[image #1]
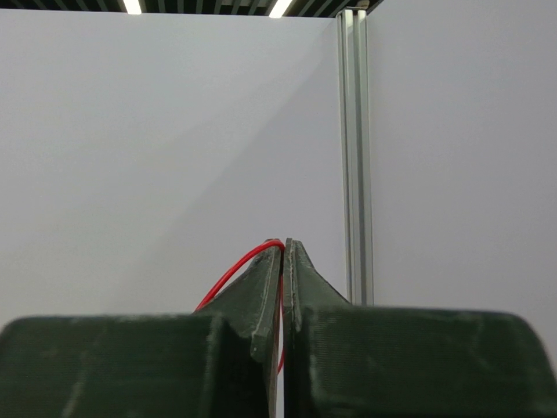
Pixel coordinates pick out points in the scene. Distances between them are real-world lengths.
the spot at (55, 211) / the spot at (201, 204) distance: 7.1 inches
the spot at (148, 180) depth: 19.5 inches
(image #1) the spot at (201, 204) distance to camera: 20.2 inches
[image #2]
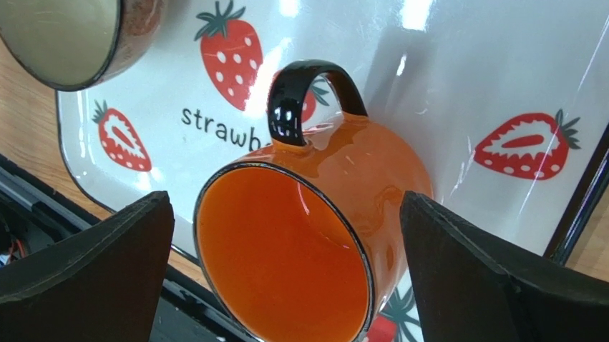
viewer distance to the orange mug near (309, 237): 10.2 inches
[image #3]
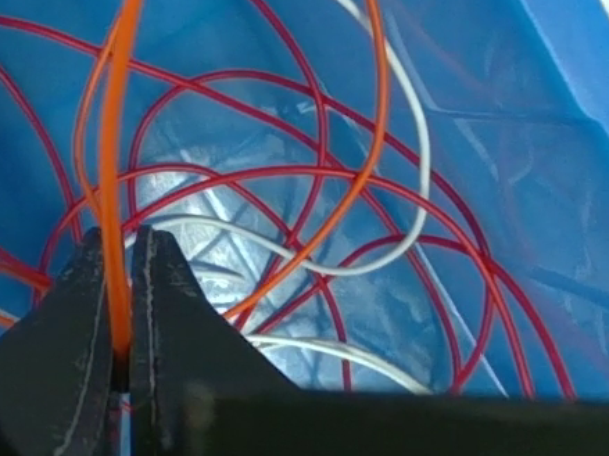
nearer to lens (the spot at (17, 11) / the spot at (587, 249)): the spot at (587, 249)
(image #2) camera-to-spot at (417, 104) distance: 8.8 inches
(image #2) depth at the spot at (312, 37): 9.4 inches
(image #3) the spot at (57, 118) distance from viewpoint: 8.6 inches
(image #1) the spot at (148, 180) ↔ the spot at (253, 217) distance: 5.9 inches
